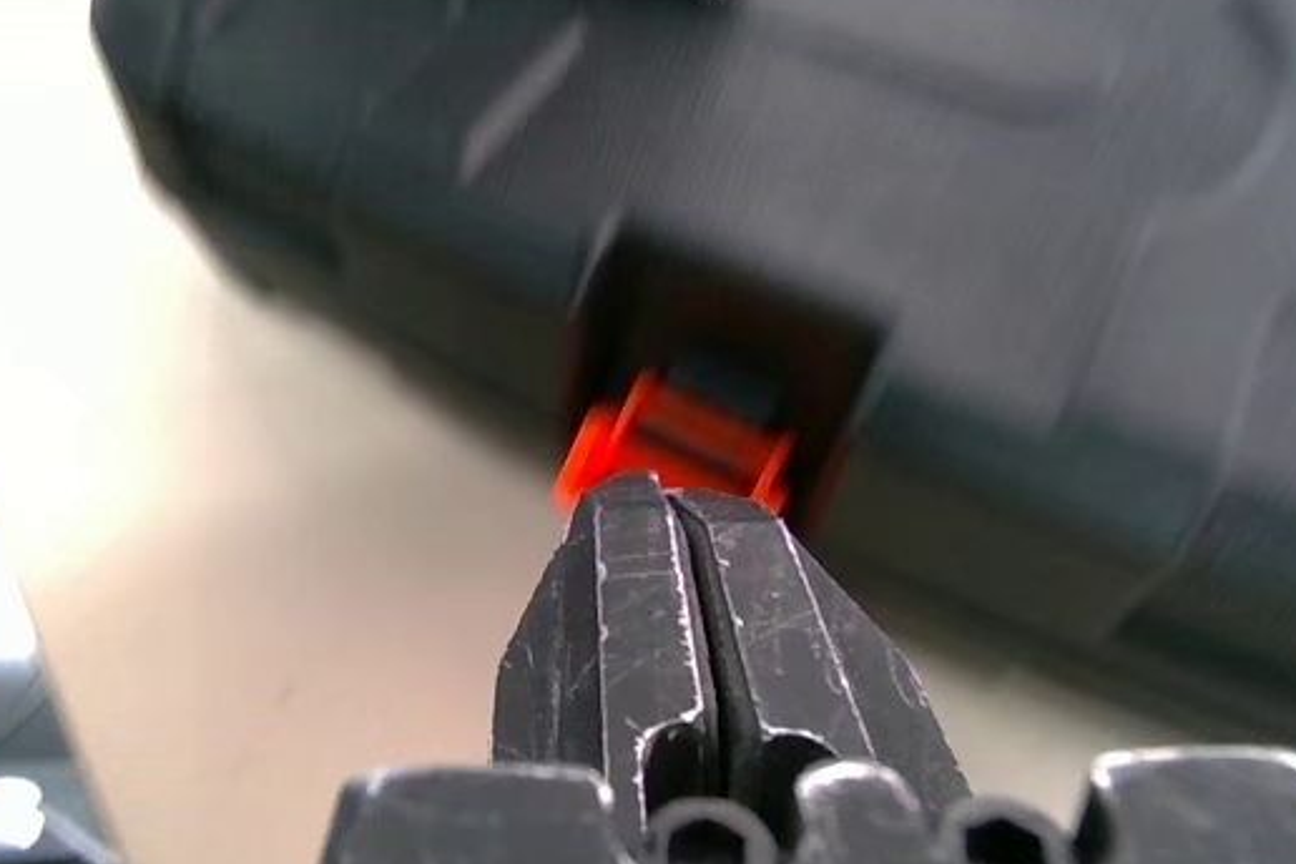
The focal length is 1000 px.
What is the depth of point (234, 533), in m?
0.175
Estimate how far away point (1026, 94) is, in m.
0.138
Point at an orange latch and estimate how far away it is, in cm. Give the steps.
Pixel: (674, 430)
Endpoints: (574, 439), (793, 445)
Size in pixels = √((793 − 574)² + (445 − 439)²) = 219 px
Physical size ≈ 2.8 cm
Distance = focal length × physical size ÷ size in pixels = 1000 × 2.8 ÷ 219 = 12.8 cm
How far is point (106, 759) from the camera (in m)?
0.157
